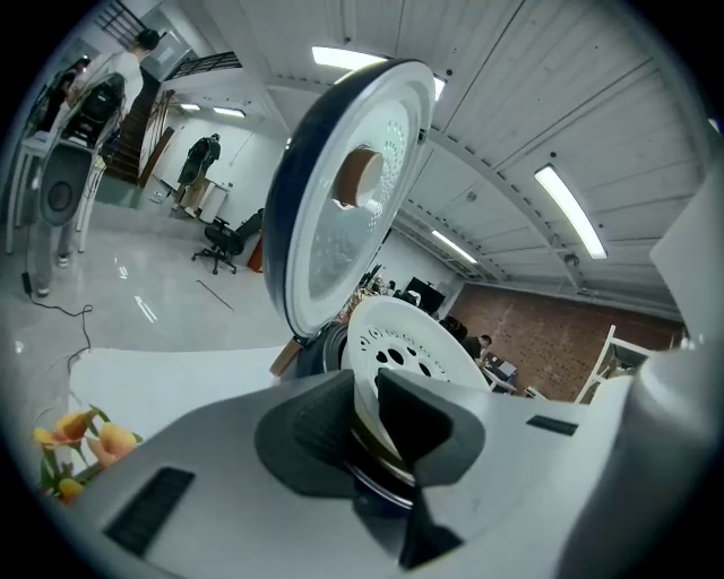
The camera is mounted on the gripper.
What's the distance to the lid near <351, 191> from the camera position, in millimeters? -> 94 mm
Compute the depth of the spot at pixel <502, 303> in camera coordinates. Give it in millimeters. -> 3316 mm
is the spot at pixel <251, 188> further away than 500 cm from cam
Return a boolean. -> false
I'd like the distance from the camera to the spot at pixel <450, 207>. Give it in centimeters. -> 274.5 cm
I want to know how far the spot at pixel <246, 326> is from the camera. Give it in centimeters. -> 150.8 cm
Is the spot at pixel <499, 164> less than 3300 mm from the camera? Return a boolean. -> true
